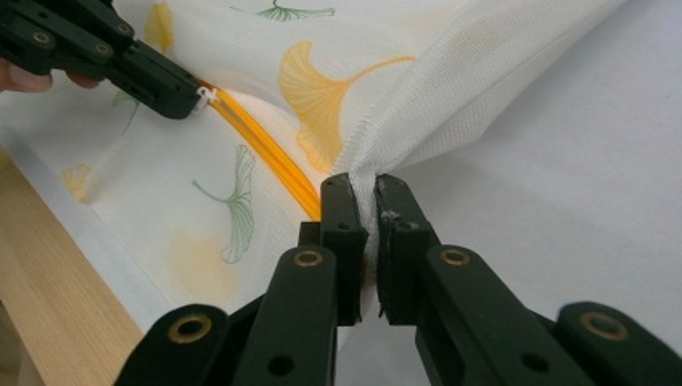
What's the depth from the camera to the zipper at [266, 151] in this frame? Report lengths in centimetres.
About 17.1 centimeters.
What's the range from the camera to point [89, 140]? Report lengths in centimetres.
Point [89, 140] sits about 23.8 centimeters away.
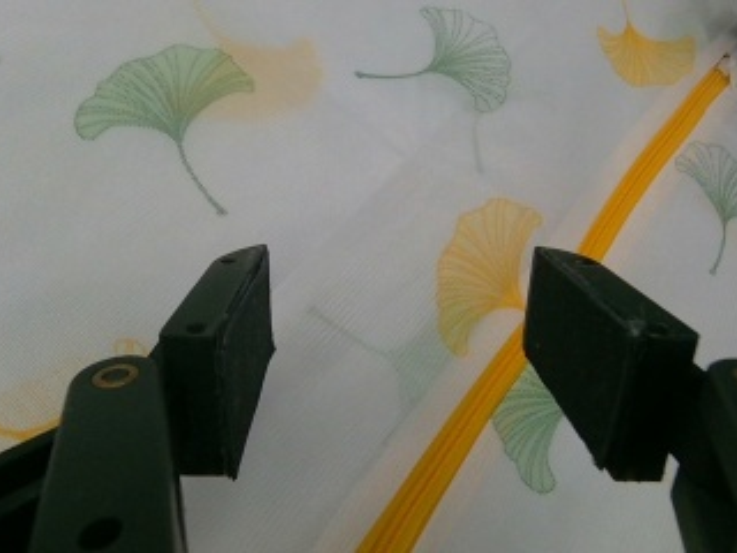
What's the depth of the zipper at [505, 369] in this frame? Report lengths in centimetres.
About 16.3 centimeters.
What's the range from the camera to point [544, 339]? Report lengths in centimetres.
Point [544, 339] sits about 9.8 centimeters away.
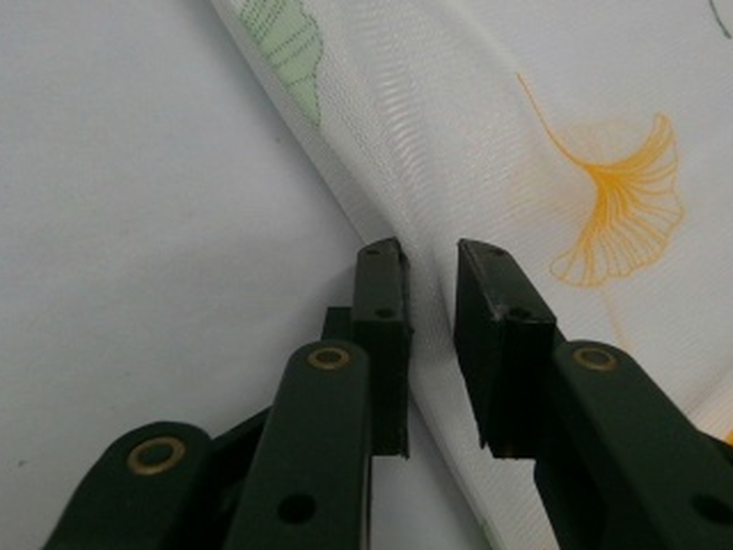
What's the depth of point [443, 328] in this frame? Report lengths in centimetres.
About 10.1 centimeters.
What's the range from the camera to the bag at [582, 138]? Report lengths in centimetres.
The bag at [582, 138] sits about 12.9 centimeters away.
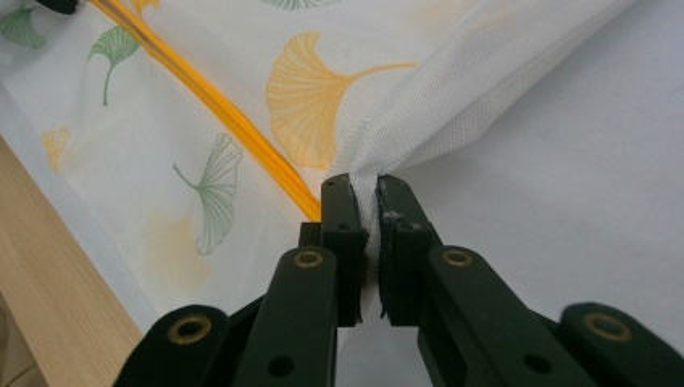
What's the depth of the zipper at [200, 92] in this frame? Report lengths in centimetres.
About 19.4 centimeters.
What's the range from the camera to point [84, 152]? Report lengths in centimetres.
Point [84, 152] sits about 21.9 centimeters away.
